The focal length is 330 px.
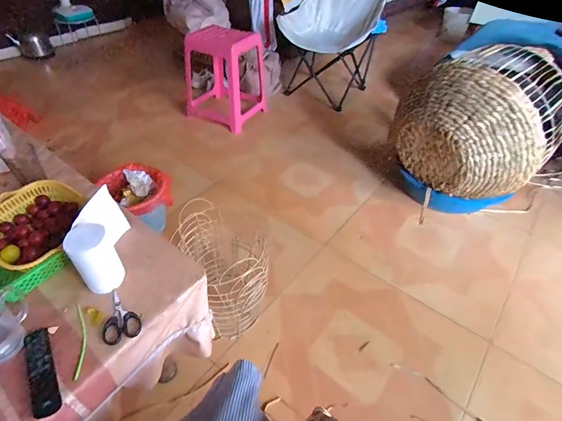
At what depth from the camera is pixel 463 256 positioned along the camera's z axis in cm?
129.5

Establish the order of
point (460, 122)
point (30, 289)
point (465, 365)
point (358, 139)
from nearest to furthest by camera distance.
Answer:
point (30, 289) → point (465, 365) → point (460, 122) → point (358, 139)

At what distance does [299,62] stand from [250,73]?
35.7cm

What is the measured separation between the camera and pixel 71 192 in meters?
0.744

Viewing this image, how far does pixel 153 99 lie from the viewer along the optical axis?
195.0cm

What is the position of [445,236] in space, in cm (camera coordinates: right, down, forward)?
(62.8, 9.8, 133.6)

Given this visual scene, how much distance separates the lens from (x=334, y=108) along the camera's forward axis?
1999 millimetres

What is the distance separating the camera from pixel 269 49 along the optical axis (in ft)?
6.936

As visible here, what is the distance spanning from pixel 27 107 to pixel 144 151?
2.284 ft

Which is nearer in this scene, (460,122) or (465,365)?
(465,365)

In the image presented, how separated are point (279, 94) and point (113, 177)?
4.294 ft

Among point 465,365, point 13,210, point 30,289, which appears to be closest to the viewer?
point 30,289

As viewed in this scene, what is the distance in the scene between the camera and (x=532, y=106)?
110.5cm

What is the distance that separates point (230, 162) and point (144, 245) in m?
1.008

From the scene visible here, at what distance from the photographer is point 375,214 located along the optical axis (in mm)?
1437

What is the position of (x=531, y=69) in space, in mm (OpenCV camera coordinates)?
(789, -448, 1123)

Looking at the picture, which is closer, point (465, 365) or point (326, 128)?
point (465, 365)

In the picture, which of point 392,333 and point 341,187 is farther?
point 341,187

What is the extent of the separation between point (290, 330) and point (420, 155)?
82.7cm

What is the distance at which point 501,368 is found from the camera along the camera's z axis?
42.50 inches

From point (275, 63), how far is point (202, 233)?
1508 millimetres

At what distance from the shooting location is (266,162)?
5.498 ft

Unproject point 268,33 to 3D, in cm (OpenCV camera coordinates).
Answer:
(-8.2, -110.1, 206.6)
